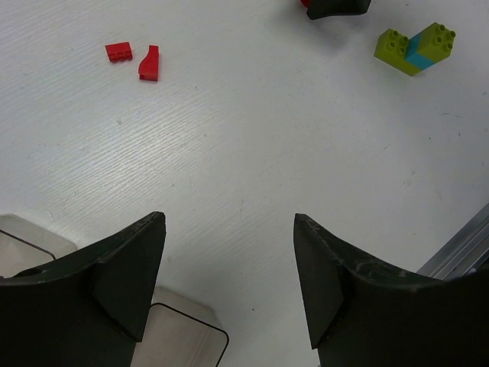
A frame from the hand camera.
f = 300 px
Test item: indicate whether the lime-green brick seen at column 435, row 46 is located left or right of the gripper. The side of the gripper that the lime-green brick seen at column 435, row 46 is on is the right.
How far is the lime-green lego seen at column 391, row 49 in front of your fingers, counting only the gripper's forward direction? The fingertips would come level with the lime-green lego seen at column 391, row 49 after a forward move of 0.293 m.
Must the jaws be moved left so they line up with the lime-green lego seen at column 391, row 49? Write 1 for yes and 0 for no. 0
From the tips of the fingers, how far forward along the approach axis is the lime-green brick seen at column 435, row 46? The approach-axis offset between the TCP and the lime-green brick seen at column 435, row 46 is 0.269 m.
